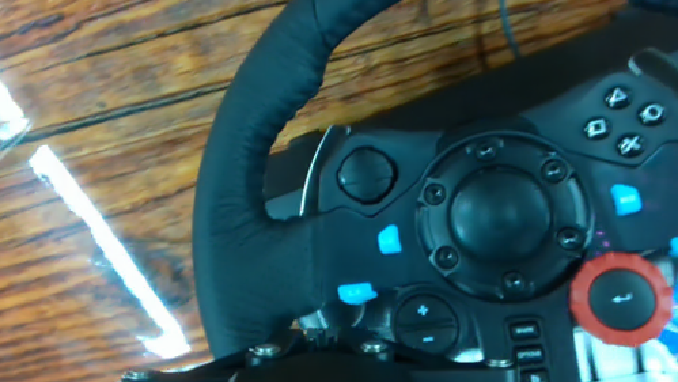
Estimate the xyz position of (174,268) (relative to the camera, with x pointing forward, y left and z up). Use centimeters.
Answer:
(49.3, 13.2, -6.2)

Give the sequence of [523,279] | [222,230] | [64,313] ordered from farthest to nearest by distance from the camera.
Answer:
[64,313] → [222,230] → [523,279]

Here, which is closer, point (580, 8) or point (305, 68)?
point (305, 68)

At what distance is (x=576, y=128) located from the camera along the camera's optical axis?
0.757 feet

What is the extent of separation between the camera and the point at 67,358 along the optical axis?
562mm

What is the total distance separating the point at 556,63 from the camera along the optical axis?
1.080 ft

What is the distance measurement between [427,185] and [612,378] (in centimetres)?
41.8

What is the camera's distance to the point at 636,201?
0.724 feet

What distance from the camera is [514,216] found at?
0.230 m

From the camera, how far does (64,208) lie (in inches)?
18.08

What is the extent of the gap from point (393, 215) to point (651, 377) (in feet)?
1.412

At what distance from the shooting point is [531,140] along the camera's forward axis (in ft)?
0.759

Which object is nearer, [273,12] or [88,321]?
[273,12]

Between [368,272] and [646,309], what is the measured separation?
0.329ft

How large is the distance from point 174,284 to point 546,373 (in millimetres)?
350

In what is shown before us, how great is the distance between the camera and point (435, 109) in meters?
0.344

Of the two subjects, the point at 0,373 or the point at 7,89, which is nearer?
the point at 7,89

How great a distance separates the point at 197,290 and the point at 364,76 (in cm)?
18.4

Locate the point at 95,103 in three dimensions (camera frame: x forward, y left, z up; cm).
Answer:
(40.6, 16.2, 5.8)

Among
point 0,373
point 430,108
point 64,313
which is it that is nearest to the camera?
point 430,108

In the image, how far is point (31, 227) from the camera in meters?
0.471

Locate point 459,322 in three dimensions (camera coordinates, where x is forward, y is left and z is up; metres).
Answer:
(0.236, -0.046, -0.050)

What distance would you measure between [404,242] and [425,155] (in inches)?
1.43
